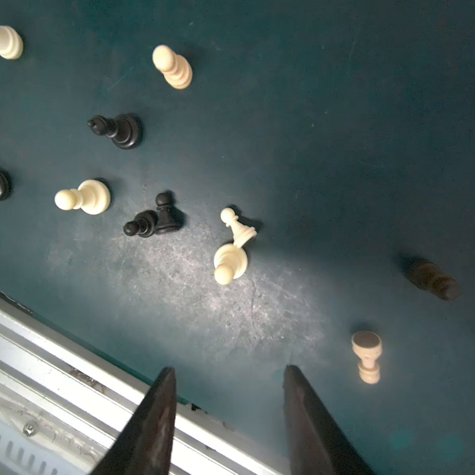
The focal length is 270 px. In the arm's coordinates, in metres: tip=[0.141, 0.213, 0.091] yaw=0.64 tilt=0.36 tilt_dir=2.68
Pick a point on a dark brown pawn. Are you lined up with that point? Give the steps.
Dark brown pawn: pixel (426, 274)
Where the gripper would land: (244, 295)
Error right in the image: about 0.102 m
Error up in the image: about 0.023 m
Image right, in the arm's axes = (cos(yaw), sin(yaw)) = (cos(0.64), sin(0.64)) = (0.802, 0.597)
Image up, in the arm's axes = (-sin(yaw), cos(yaw)) = (-0.597, 0.802)
Move = error right * image right + error up * image up = 0.102 * (0.802, 0.597) + 0.023 * (-0.597, 0.802) = (0.068, 0.079) m
Target = tip + move = (0.141, 0.213) + (0.068, 0.079) = (0.209, 0.292) m
Length of the move = sqrt(0.068^2 + 0.079^2) = 0.104 m
Lined up (within 0.02 m)? 0.104 >= 0.02, so no
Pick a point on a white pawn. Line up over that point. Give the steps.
White pawn: pixel (88, 198)
Where the gripper would land: (244, 295)
Error right in the image: about -0.099 m
Error up in the image: about 0.060 m
Image right, in the arm's axes = (cos(yaw), sin(yaw)) = (cos(0.64), sin(0.64)) = (0.802, 0.597)
Image up, in the arm's axes = (-sin(yaw), cos(yaw)) = (-0.597, 0.802)
Move = error right * image right + error up * image up = -0.099 * (0.802, 0.597) + 0.060 * (-0.597, 0.802) = (-0.115, -0.011) m
Target = tip + move = (0.141, 0.213) + (-0.115, -0.011) = (0.026, 0.202) m
Length of the move = sqrt((-0.115)^2 + (-0.011)^2) = 0.116 m
Lined up already (within 0.02 m)? 0.116 >= 0.02, so no
